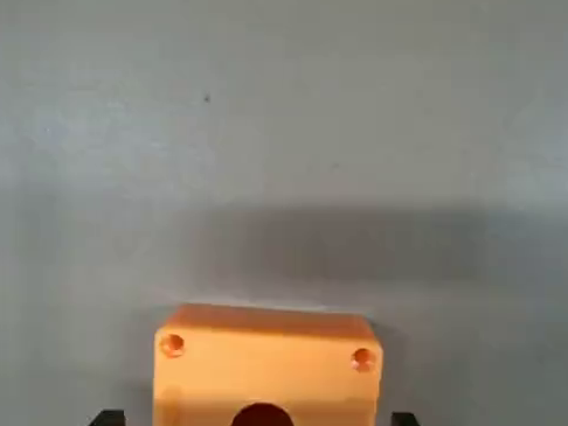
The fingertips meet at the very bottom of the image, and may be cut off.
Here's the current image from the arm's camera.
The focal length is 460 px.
What left/right and up/down correction puts the square orange plastic button box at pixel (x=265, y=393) dead ahead of the jaws? In mm, please. A rough figure will do. Don't use digits. -> two millimetres to the right, ten millimetres up
